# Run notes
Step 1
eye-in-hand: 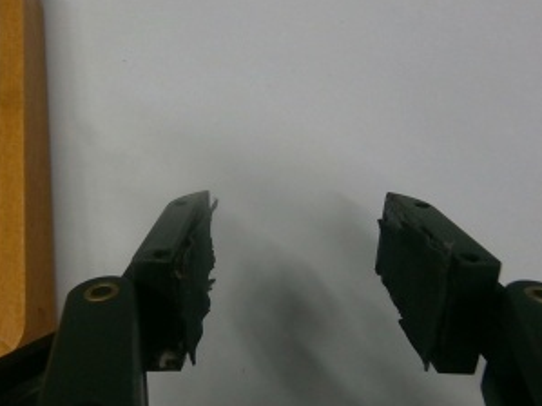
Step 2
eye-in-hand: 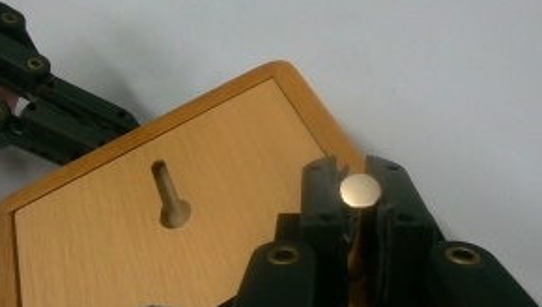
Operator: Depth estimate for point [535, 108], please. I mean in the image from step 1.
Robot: 17.2 cm
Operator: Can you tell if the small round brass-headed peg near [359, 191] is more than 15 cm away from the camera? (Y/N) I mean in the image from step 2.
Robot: N
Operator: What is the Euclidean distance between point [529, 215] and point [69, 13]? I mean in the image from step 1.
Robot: 21.1 cm
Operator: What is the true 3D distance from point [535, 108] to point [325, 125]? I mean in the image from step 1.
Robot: 9.3 cm
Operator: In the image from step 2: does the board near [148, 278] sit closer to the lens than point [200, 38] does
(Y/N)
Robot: Y
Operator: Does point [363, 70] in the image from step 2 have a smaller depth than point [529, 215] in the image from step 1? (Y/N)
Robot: N
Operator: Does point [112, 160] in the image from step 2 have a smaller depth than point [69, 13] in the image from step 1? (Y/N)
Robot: Y
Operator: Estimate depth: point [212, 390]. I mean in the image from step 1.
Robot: 10.8 cm
